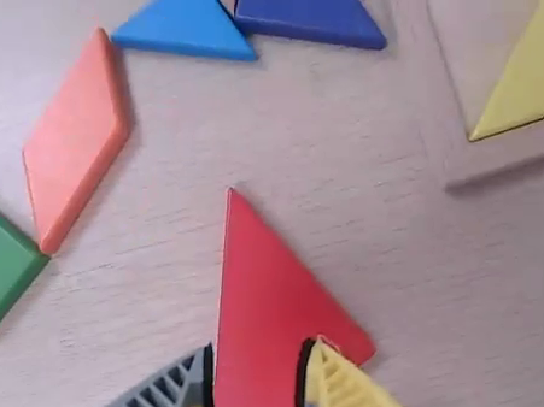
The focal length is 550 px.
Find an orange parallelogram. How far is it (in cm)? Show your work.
Position in the image: (74, 133)
Edges: (38, 120), (111, 164)
Size in the image = √((111 − 38)² + (164 − 120)²) = 85 px
Real size ≈ 2.8 cm
Distance from the camera = focal length × real size / size in the image = 550 × 2.8 / 85 = 18.1 cm
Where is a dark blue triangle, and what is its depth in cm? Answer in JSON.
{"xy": [315, 19], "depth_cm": 17.0}
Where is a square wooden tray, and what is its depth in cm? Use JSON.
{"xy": [496, 163], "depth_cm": 16.2}
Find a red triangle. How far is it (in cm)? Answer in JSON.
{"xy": [267, 313], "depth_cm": 17.2}
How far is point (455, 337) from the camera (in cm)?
17.0
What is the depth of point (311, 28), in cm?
17.1
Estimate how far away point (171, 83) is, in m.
0.18
